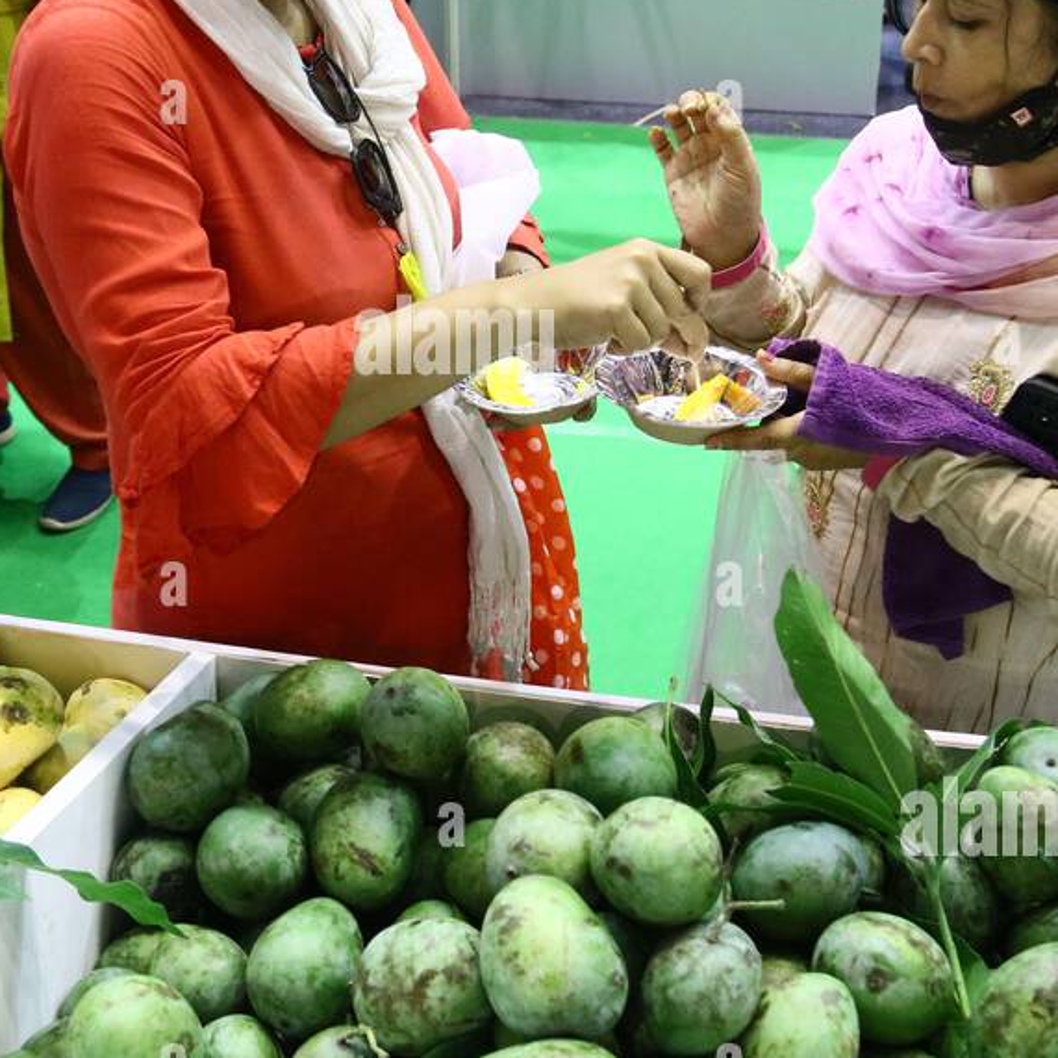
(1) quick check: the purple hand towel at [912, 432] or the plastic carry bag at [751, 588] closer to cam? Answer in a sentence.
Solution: In the depth comparison of the purple hand towel at [912, 432] and the plastic carry bag at [751, 588], the closer one is the purple hand towel.
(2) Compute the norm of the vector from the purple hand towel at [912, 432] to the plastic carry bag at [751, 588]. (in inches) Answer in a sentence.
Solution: The distance separating the purple hand towel at [912, 432] and the plastic carry bag at [751, 588] is roughly 14.3 in.
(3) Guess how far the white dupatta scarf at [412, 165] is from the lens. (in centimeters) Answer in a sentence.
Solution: In camera coordinates, the white dupatta scarf at [412, 165] has a depth of 171.6 cm.
